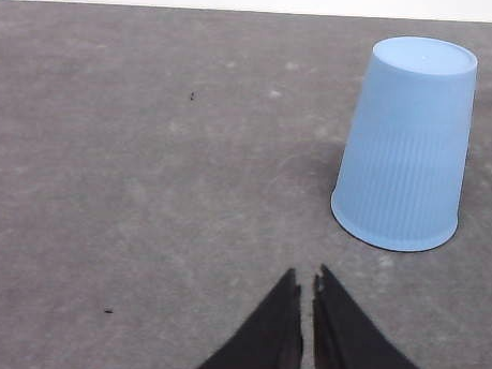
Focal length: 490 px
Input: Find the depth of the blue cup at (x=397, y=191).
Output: Roughly 0.281 m.
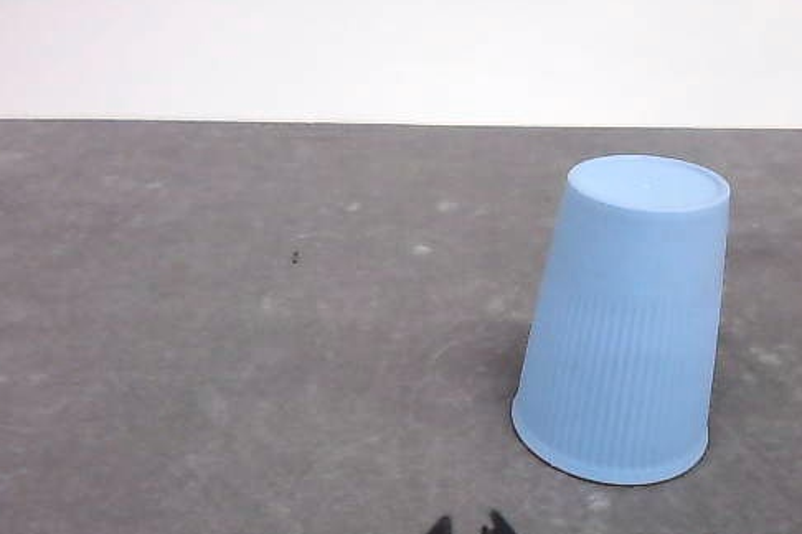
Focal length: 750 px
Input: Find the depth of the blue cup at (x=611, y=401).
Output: Roughly 0.283 m.
